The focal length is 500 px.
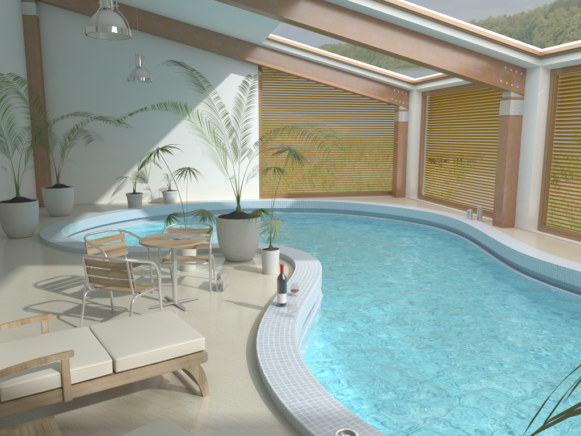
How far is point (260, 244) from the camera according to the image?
26.5ft

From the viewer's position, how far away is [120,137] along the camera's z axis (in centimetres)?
1315

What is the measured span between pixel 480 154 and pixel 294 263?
6960 mm

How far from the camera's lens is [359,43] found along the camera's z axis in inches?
350

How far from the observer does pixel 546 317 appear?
228 inches

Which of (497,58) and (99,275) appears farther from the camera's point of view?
(497,58)

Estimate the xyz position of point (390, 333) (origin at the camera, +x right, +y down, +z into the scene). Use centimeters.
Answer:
(105, 122, 533)

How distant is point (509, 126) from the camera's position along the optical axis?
9.65 metres

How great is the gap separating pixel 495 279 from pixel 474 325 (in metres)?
2.01

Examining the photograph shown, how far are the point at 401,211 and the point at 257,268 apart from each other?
244 inches

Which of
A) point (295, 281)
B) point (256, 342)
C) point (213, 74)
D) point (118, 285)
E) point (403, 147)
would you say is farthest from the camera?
point (403, 147)

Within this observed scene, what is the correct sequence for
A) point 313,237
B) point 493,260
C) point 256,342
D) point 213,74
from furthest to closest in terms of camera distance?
point 213,74
point 313,237
point 493,260
point 256,342

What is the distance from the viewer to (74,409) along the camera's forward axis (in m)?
3.37

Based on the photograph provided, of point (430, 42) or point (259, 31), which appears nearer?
point (430, 42)

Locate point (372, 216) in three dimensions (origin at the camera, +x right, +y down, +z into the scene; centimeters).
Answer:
(211, -4, 1293)

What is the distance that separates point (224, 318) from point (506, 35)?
1653cm

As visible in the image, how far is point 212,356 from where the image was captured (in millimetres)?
4171

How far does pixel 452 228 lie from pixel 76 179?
9423 millimetres

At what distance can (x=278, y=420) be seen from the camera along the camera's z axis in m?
3.24

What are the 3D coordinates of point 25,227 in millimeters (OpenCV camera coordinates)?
(-4662, 175, 8863)

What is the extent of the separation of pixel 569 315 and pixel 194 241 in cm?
439

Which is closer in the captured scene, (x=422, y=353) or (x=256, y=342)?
(x=256, y=342)

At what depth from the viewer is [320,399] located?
131 inches
